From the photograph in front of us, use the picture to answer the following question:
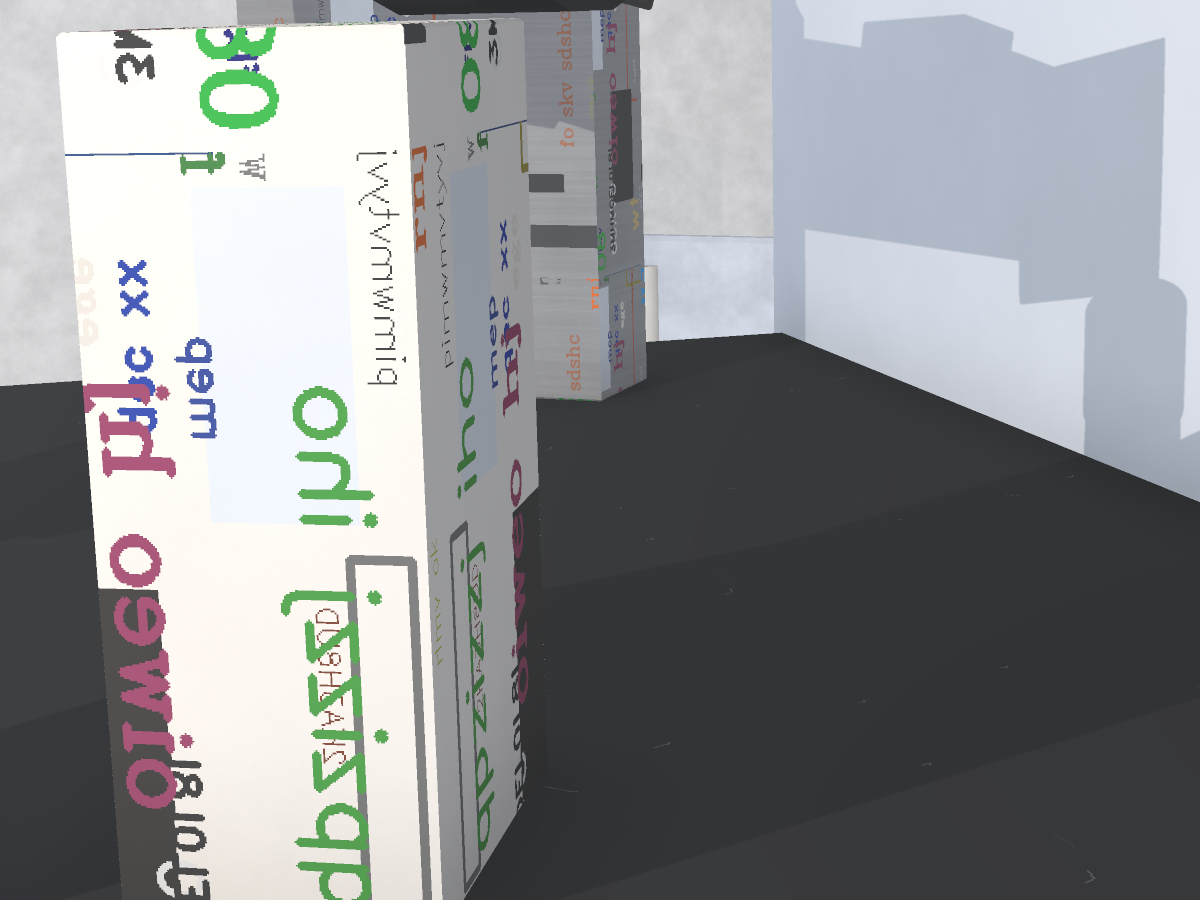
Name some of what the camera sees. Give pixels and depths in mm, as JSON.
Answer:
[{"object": "box", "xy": [310, 449], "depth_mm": 382}]

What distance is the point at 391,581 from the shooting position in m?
0.385

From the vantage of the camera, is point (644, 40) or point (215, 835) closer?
point (215, 835)

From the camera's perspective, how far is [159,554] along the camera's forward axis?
1.287ft

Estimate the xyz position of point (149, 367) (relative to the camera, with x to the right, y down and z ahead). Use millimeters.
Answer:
(-82, -15, 385)

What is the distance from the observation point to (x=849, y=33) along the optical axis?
98.3 cm

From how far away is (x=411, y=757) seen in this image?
391 mm

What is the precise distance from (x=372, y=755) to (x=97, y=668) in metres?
0.196

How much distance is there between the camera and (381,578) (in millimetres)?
385

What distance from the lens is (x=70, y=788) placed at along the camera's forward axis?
0.478m

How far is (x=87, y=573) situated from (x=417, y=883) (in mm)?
297

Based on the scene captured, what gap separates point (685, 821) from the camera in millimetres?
450

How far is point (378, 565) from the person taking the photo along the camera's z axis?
1.261 ft

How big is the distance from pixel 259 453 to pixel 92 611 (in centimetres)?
25.5

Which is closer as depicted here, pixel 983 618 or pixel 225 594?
pixel 225 594

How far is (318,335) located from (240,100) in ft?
0.142

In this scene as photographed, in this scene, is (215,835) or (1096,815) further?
(1096,815)

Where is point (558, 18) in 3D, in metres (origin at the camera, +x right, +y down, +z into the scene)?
(-0.018, -0.182, 0.896)
